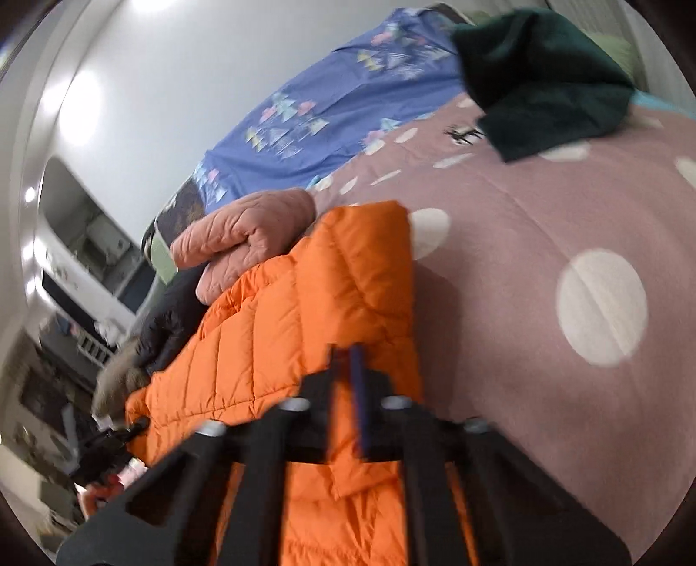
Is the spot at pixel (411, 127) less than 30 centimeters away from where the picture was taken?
No.
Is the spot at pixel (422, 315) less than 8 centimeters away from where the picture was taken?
No.
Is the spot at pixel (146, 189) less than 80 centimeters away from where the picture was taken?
No.
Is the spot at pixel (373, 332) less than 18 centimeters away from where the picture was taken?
Yes.
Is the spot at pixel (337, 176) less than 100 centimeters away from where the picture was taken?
Yes.
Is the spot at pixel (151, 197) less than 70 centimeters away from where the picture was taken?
No.
